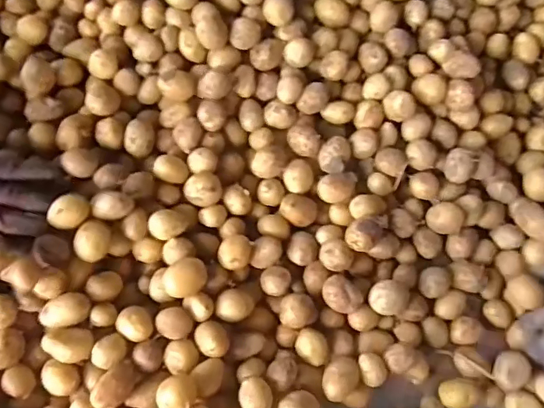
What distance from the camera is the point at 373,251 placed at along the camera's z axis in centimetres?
50.9

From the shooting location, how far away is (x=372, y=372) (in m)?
0.468

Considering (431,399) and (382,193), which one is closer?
(431,399)

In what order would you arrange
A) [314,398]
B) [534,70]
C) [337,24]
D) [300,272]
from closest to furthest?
[314,398]
[300,272]
[337,24]
[534,70]

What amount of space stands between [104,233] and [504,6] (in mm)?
540

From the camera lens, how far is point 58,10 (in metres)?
0.559

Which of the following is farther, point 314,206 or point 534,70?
point 534,70

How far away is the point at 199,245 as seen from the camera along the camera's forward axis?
0.502 meters

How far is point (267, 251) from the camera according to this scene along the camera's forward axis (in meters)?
0.495

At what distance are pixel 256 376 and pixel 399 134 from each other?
0.296 meters

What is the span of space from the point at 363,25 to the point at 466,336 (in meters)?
0.353

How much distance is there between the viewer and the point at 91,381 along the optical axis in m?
0.445

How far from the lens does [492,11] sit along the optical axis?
2.054 feet

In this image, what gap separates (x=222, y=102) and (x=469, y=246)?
0.301m

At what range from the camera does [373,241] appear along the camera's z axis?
502 millimetres

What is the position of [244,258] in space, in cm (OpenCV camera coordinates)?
(-2.6, 5.2, 48.6)

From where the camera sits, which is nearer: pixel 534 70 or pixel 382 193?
pixel 382 193

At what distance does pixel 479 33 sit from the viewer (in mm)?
606

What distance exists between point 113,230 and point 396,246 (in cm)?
28.4

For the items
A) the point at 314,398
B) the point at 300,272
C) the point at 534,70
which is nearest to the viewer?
the point at 314,398

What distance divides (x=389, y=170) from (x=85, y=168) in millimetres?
311

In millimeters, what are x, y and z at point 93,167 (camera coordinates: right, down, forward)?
(-181, -37, 504)

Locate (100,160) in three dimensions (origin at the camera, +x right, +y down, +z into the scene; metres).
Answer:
(-0.175, -0.044, 0.510)
